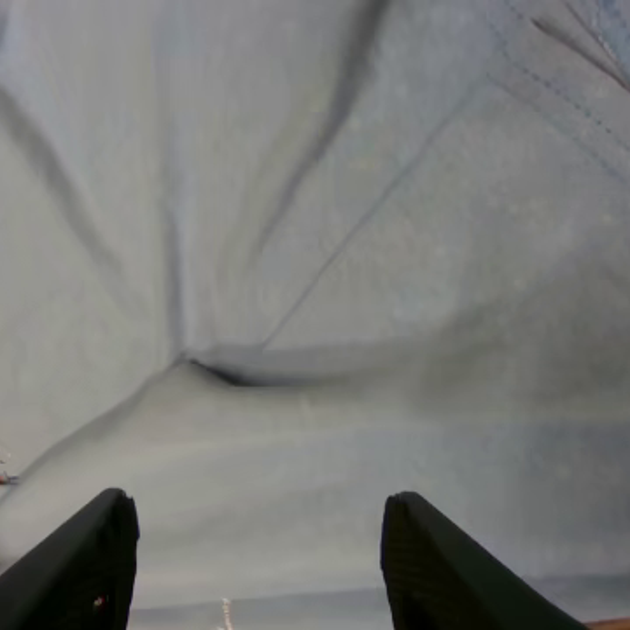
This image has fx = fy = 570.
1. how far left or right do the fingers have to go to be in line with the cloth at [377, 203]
right by 38 mm
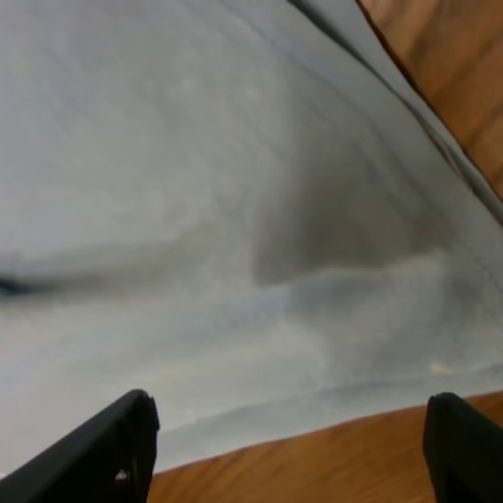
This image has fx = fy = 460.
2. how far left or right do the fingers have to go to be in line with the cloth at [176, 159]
left by 34 mm
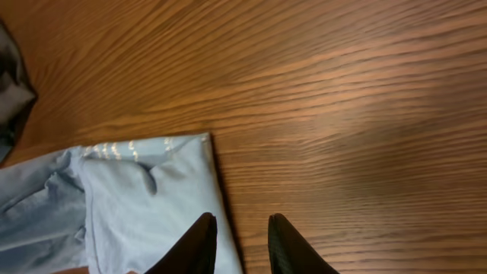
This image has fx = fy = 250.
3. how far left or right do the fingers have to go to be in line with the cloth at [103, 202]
left by 193 mm
